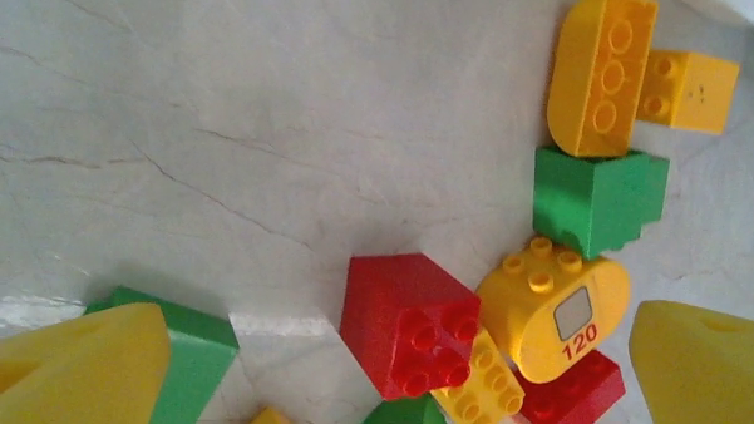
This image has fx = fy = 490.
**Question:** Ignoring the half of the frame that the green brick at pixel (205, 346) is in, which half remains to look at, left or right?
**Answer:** right

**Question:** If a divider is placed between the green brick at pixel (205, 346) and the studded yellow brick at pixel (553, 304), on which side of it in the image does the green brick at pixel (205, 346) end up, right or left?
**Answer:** left

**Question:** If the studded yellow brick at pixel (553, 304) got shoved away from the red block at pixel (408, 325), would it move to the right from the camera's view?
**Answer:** yes

